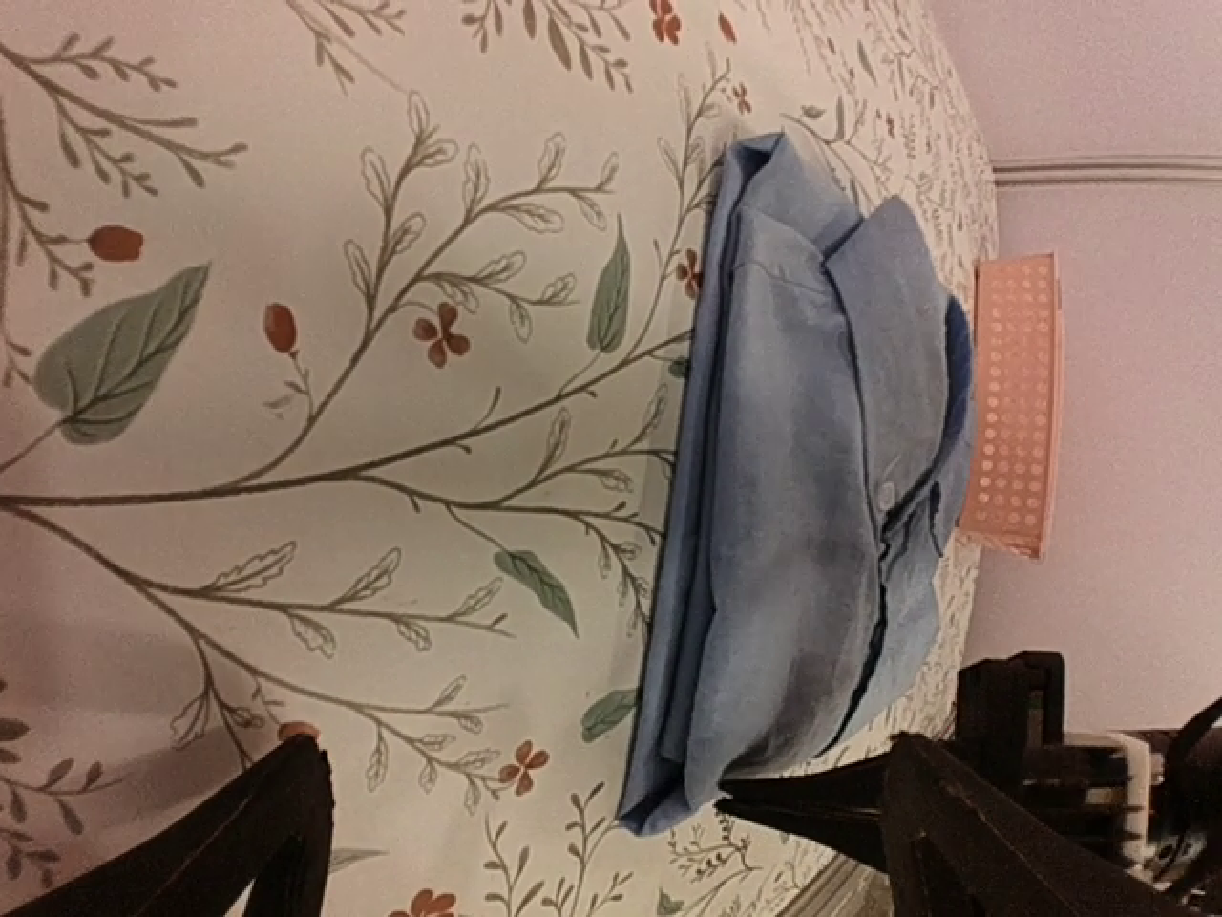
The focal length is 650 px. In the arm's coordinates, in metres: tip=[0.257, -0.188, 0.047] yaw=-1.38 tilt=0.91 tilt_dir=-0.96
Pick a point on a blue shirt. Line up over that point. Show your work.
Blue shirt: pixel (825, 428)
Spot straight below the gripper: (432, 686)
Gap right in the picture ~ 0.136 m
Gap up in the picture ~ 0.046 m
Picture right, in the arm's axes = (cos(yaw), sin(yaw)) = (cos(-1.38), sin(-1.38)) = (0.190, -0.982)
Picture up, in the arm's axes = (-sin(yaw), cos(yaw)) = (0.982, 0.190)
Move = gap right * picture right + gap up * picture up = 0.136 * (0.190, -0.982) + 0.046 * (0.982, 0.190) = (0.071, -0.125) m
Target = tip + move = (0.257, -0.188) + (0.071, -0.125) = (0.328, -0.313) m
Length of the move = sqrt(0.071**2 + (-0.125)**2) = 0.144 m
Lined up to begin with (within 0.02 m)? 0.144 >= 0.02, so no
